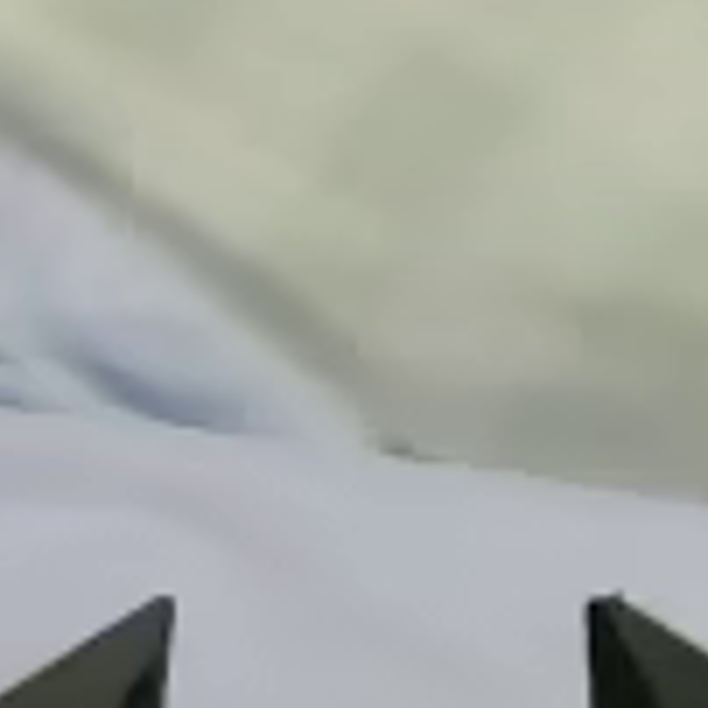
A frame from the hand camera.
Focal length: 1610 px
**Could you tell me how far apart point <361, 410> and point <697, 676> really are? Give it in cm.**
21.7 centimetres

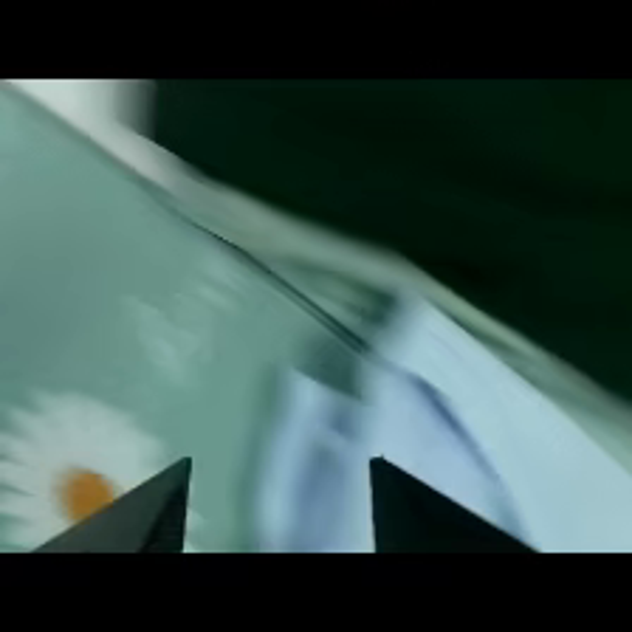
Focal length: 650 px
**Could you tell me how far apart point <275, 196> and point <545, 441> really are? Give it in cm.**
22.4 centimetres

